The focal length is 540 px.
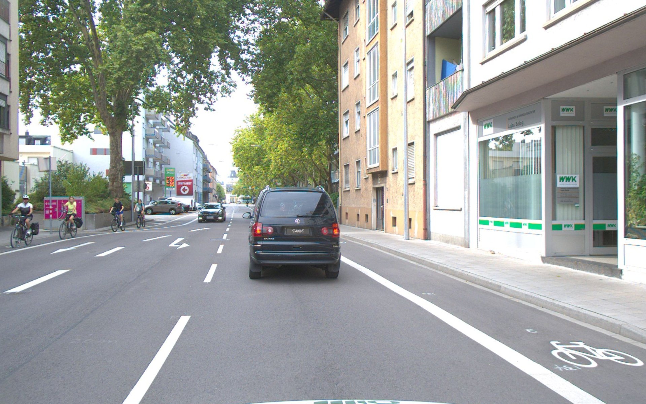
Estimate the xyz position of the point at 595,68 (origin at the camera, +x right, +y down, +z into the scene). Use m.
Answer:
(4.93, -2.28, 10.03)

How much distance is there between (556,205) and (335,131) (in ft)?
96.7

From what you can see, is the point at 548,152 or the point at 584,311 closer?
the point at 584,311

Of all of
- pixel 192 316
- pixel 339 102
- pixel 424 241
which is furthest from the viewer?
pixel 339 102

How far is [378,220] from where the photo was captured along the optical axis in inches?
1015

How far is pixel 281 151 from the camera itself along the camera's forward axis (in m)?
60.1

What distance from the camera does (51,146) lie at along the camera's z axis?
68.4 m

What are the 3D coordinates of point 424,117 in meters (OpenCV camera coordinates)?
(3.35, -2.69, 18.87)

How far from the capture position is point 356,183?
97.5 feet

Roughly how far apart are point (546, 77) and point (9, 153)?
1098 inches

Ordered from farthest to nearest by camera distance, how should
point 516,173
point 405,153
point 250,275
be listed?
point 405,153
point 516,173
point 250,275

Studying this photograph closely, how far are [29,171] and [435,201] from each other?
56123mm

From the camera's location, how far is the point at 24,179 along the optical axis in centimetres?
5945

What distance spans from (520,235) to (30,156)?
229 feet

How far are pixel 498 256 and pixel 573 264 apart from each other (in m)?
2.50

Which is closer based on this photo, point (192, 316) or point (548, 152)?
point (192, 316)

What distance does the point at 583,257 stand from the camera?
11.2 m

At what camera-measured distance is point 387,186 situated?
23.7 meters

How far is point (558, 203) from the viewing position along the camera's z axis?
442 inches

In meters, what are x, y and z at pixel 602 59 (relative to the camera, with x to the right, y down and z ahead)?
(4.88, -2.37, 9.69)

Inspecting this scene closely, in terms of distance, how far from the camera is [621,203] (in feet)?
30.5

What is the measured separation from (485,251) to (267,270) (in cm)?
656

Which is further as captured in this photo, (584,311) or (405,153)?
(405,153)
